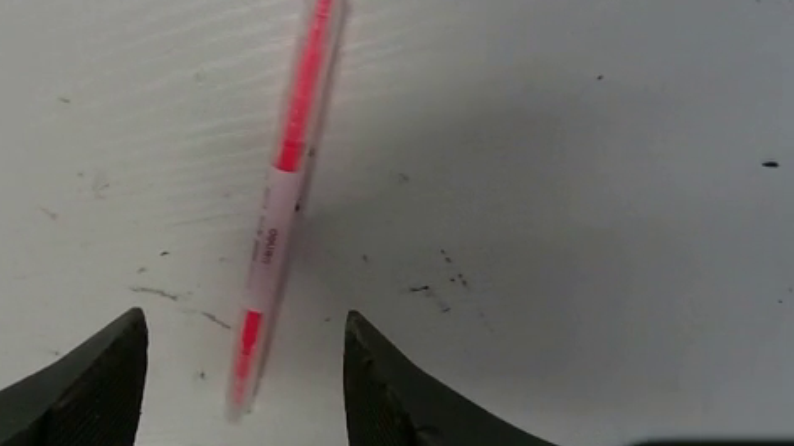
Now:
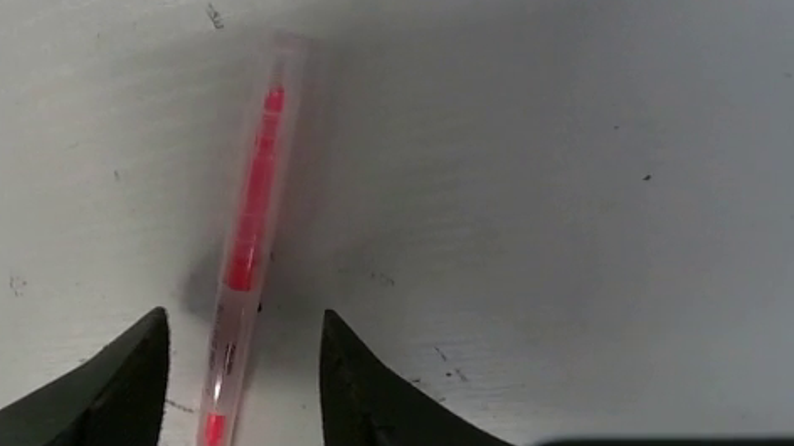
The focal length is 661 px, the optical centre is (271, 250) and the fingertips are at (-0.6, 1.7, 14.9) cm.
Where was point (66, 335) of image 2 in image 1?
[131, 242]
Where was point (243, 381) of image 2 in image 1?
[277, 289]
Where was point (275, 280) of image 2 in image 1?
[313, 176]
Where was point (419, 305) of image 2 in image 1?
[428, 205]
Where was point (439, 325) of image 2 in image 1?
[444, 226]
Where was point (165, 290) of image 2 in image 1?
[220, 190]
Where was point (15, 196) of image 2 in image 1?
[115, 98]
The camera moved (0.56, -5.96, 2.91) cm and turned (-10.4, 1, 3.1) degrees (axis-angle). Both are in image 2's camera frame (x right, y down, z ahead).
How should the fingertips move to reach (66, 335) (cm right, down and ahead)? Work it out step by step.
Same point in image 1: (131, 242)
Lens distortion: small
Corrected for the turn = (131, 242) rotated by (10.4, -1, -3.1) degrees = (113, 128)
Disparity in y = 128 − 335 = -207 px
Pixels from centre = 128 − 250 = -122 px
Depth = (focal length × move down − pixels from centre × move ahead) / disparity = (661 × (-5.96) − (-122) × 2.91) / (-207) = (-3939.56 − (-355.02)) / (-207) = -3584.54 / (-207) = 17.3 cm
Right of the camera = (x − centre x) × depth / focal length = (66 − 271) × 17.3 / 661 = -5.4 cm
Down from the camera = (y − centre y) × depth / focal length = (335 − 250) × 17.3 / 661 = 2.2 cm
Offset = (right, down, depth) − fingertips = (-5.4, 2.2, 17.3) − (-0.6, 1.7, 14.9) = (-4.8, 0.5, 2.4) cm
Between the fingers? no
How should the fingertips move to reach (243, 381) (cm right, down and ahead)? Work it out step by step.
Same point in image 1: (277, 289)
Lens distortion: small
Corrected for the turn = (277, 289) rotated by (10.4, -1, -3.1) degrees = (264, 169)
Disparity in y = 169 − 381 = -212 px
Pixels from centre = 169 − 250 = -81 px
Depth = (focal length × move down − pixels from centre × move ahead) / disparity = (661 × (-5.96) − (-81) × 2.91) / (-212) = (-3939.56 − (-235.71)) / (-212) = -3703.85 / (-212) = 17.5 cm
Right of the camera = (x − centre x) × depth / focal length = (243 − 271) × 17.5 / 661 = -0.7 cm
Down from the camera = (y − centre y) × depth / focal length = (381 − 250) × 17.5 / 661 = 3.5 cm
Offset = (right, down, depth) − fingertips = (-0.7, 3.5, 17.5) − (-0.6, 1.7, 14.9) = (-0.1, 1.8, 2.6) cm
Between the fingers? no
